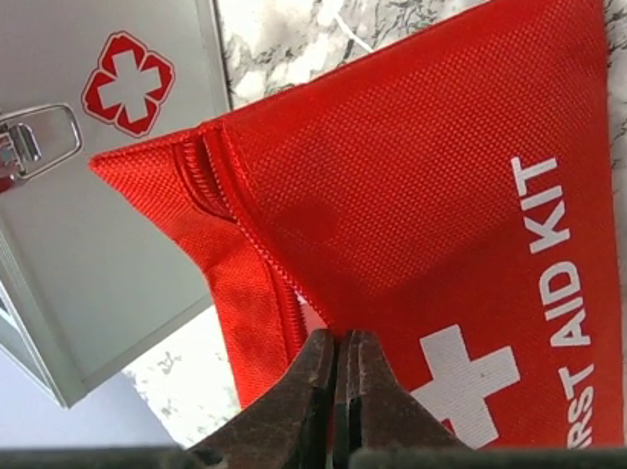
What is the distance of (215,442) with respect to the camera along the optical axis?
0.081 m

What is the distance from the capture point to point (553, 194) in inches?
5.86

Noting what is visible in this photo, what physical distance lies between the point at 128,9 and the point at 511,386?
7.27 inches

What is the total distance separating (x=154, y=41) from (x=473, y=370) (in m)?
0.172

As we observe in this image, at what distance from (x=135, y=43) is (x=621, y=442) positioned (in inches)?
8.93

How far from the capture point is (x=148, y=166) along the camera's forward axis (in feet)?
0.438

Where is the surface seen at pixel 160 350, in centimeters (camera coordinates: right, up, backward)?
(-13.1, -10.2, -53.0)

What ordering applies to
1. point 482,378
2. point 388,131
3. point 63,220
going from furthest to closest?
point 63,220
point 482,378
point 388,131

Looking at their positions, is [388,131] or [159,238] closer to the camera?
[388,131]

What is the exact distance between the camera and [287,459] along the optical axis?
7.1 cm

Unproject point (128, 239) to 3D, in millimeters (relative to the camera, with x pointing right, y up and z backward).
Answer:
(-78, -3, -265)

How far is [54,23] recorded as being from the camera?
208 mm

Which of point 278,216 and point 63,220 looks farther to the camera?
point 63,220

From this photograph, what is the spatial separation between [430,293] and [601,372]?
0.224 feet

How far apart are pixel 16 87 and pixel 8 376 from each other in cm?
51.3

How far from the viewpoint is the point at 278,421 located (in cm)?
8.8

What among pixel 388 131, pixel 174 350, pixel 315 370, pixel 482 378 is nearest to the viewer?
pixel 315 370

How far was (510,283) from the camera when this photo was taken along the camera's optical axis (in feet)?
0.499

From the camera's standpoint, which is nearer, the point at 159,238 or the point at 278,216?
the point at 278,216

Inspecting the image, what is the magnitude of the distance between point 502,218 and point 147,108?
15.8 centimetres

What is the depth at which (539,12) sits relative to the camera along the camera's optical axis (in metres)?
0.139

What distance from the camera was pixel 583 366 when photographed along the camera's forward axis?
16.7 cm

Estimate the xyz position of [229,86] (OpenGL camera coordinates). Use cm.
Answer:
(-3.7, 6.6, -27.6)
